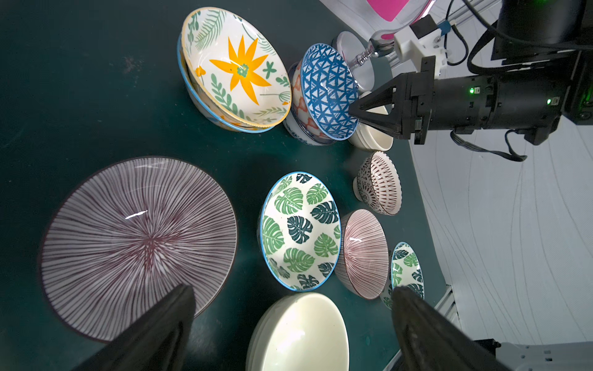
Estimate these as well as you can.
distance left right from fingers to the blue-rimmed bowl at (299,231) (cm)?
right: 0.8 centimetres
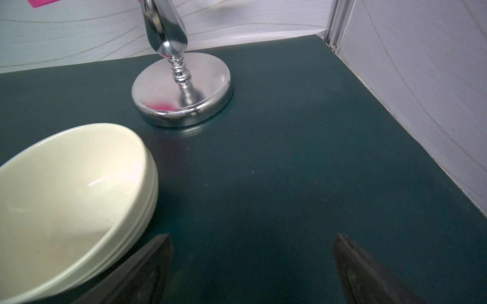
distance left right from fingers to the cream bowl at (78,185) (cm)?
left: 15.6 centimetres
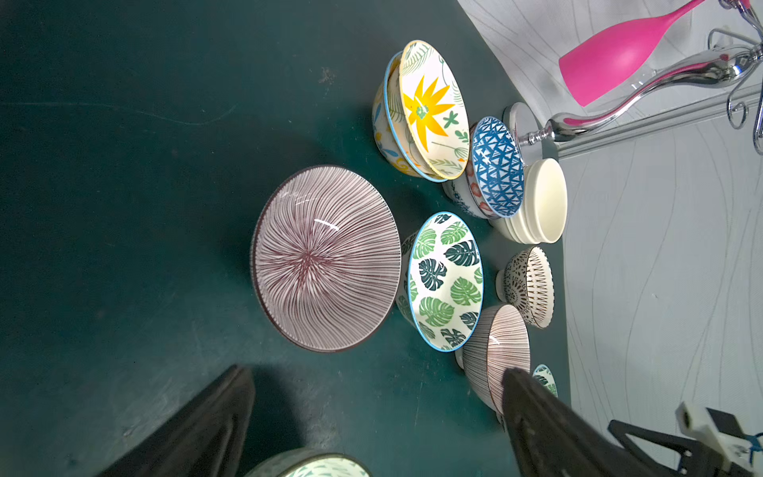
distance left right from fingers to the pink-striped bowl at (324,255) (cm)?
left: 4.3 centimetres
